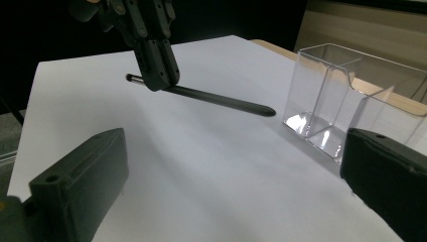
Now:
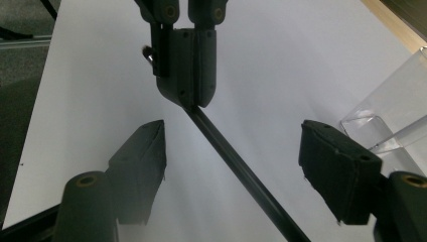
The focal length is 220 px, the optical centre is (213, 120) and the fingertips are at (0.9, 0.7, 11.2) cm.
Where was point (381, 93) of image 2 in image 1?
[296, 91]
